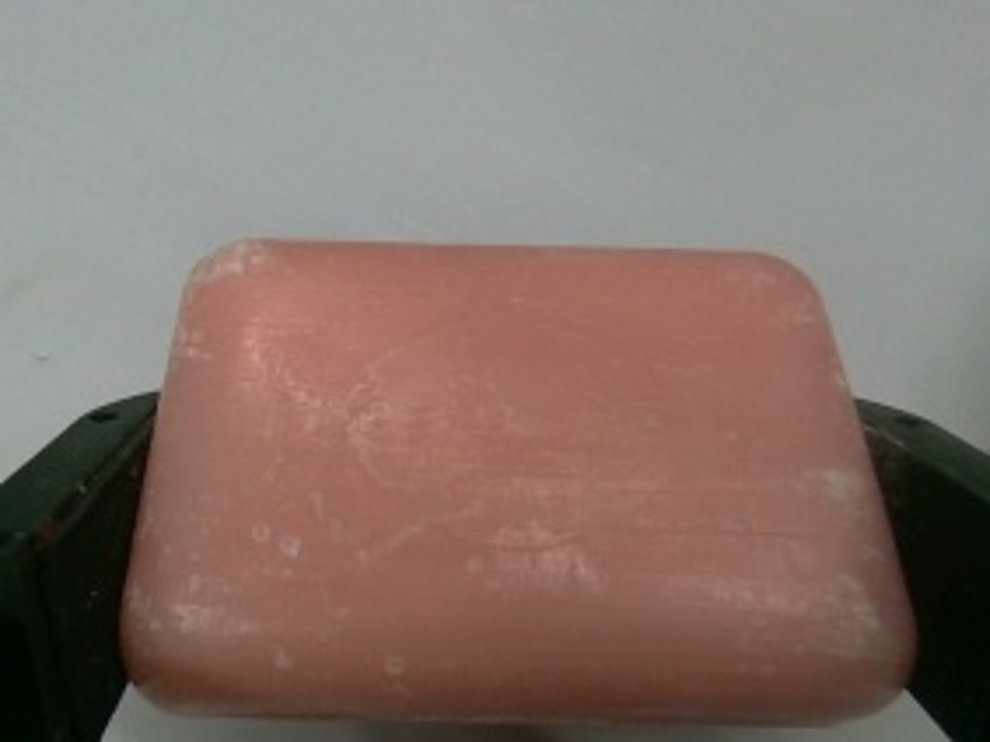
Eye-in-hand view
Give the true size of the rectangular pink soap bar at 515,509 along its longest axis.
The longest side of the rectangular pink soap bar at 515,509 is approximately 0.071 m.
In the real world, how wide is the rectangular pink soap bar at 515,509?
The breadth of the rectangular pink soap bar at 515,509 is about 0.049 m.
